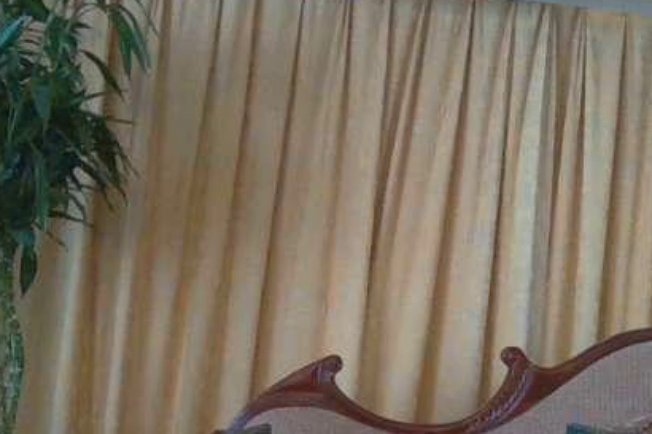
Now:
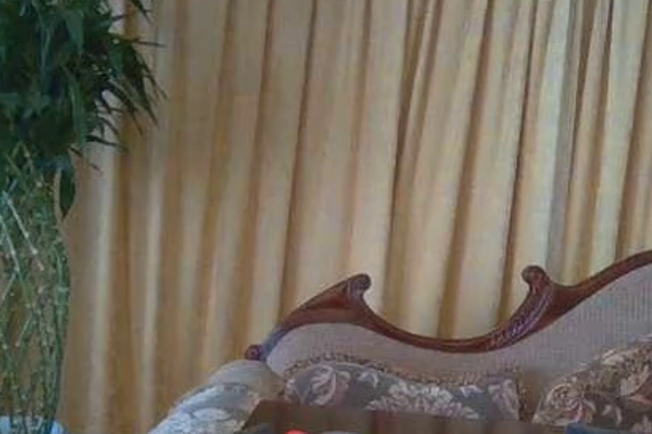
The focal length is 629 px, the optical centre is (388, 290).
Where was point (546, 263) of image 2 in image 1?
[526, 344]
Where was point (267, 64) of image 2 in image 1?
[244, 144]
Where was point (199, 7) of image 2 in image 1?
[178, 89]
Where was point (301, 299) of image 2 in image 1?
[271, 381]
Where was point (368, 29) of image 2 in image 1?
[345, 112]
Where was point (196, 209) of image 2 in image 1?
[166, 287]
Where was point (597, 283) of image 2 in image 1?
[578, 364]
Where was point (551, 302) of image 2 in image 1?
[530, 385]
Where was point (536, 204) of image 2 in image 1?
[515, 284]
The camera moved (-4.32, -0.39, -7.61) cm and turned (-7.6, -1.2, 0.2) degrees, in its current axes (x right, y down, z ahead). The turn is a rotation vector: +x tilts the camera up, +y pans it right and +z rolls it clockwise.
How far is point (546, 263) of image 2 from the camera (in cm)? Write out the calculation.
In image 1: (526, 344)
Lens distortion: small
With the camera's turn undone = (526, 344) rotated by (7.6, 1.2, -0.2) degrees = (540, 260)
Shift in x = 540 − 546 = -6 px, too small to triangulate
Depth by eye ≈ 248.7 cm
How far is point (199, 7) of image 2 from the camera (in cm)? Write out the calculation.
In image 1: (178, 89)
Lens distortion: small
With the camera's turn undone = (178, 89) rotated by (7.6, 1.2, -0.2) degrees = (181, -5)
Shift in x = 181 − 199 = -18 px
Pixels from centre = 181 − 388 = -207 px
Depth = (focal length × move right − pixels from centre × move ahead) / shift = (629 × (-4.32) − (-207) × (-7.61)) / (-18) = (-2717.28 − 1575.27) / (-18) = -4292.55 / (-18) = 238.5 cm
